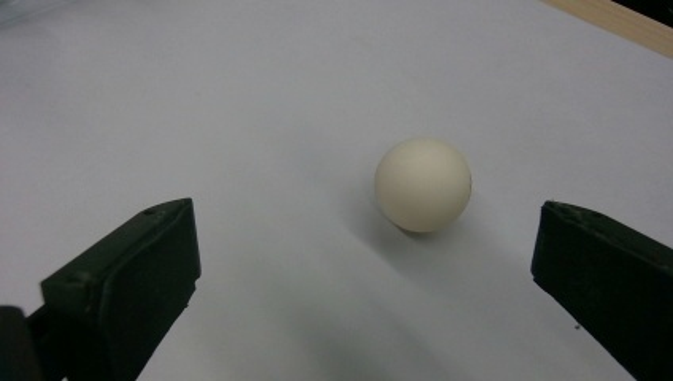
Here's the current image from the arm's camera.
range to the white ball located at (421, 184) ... 131 mm
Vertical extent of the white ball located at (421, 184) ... 36 mm
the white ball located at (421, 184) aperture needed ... 37 mm
